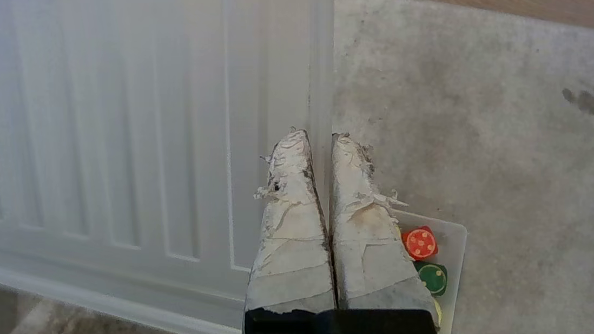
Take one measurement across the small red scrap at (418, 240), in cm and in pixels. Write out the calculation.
Real size: about 4.9 cm
Edges: (415, 229), (425, 257)
Size in pixels = sqrt((425 - 415)^2 + (257 - 229)^2) = 30 px
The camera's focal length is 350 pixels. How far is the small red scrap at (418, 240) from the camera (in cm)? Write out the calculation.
Depth = focal length * real size / size in pixels = 350 * 4.9 / 30 = 57.2 cm
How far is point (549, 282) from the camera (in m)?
0.589
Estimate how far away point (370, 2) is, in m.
0.780
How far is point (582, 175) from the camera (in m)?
0.622
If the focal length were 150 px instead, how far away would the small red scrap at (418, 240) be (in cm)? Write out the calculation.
Depth = focal length * real size / size in pixels = 150 * 4.9 / 30 = 24.5 cm
